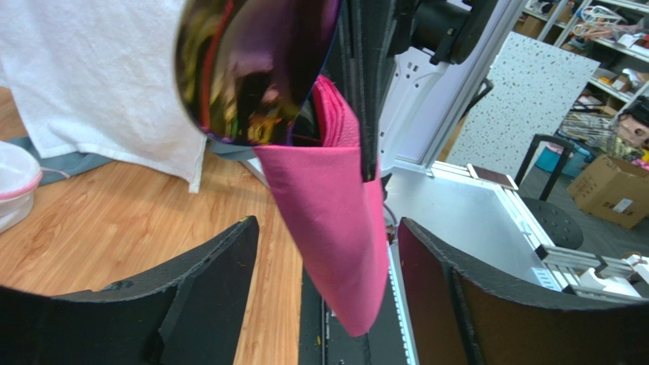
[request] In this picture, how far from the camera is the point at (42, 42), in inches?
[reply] 19.0 inches.
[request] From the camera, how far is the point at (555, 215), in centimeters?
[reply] 128.8 centimeters.
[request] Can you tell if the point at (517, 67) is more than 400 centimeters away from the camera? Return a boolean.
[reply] False
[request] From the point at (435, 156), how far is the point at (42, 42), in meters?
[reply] 0.841 meters.
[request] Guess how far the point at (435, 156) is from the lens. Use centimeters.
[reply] 90.3 centimeters.
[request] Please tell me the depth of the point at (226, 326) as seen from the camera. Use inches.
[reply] 4.1 inches.
